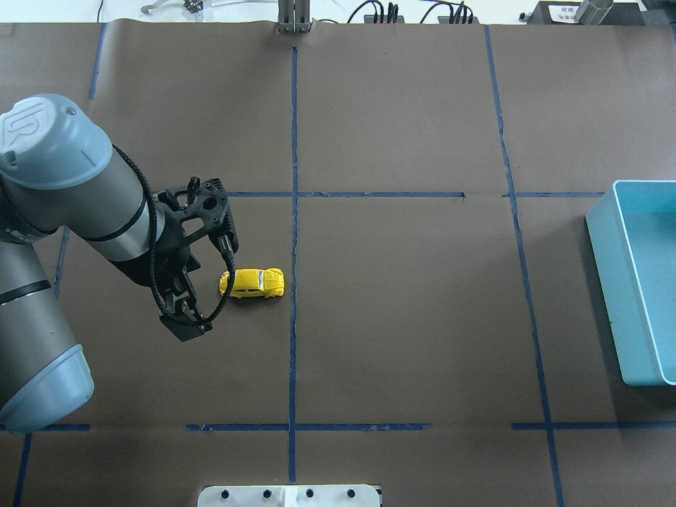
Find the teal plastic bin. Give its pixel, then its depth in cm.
(674, 258), 85.3 cm
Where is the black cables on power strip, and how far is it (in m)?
(465, 15), 1.129 m
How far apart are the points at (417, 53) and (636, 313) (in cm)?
63.3
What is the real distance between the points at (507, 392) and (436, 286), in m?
0.200
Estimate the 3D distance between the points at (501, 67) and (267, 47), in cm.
48.0
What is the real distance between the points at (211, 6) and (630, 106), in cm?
95.1
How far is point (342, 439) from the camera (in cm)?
75.0
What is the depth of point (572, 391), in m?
0.785
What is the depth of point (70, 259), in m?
0.852
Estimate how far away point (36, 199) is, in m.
0.358
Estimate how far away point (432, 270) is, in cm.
85.3
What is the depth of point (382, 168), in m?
0.923
